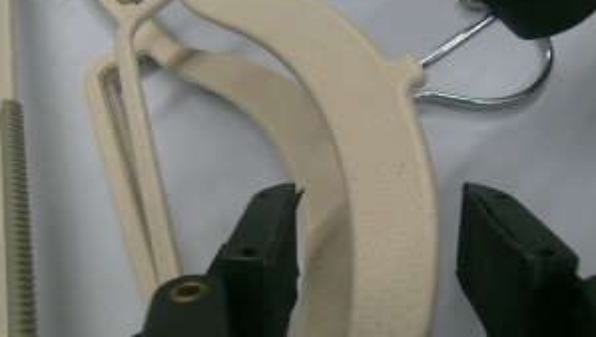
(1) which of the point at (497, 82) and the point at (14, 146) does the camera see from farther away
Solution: The point at (14, 146)
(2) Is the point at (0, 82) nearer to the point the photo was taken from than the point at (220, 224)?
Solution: No
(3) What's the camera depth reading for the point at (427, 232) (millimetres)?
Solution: 77 millimetres
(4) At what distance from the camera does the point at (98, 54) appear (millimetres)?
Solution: 187 millimetres
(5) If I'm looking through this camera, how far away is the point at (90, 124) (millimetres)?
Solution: 170 millimetres
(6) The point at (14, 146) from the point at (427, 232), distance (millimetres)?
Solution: 155 millimetres
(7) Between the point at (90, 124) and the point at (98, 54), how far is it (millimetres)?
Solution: 35 millimetres
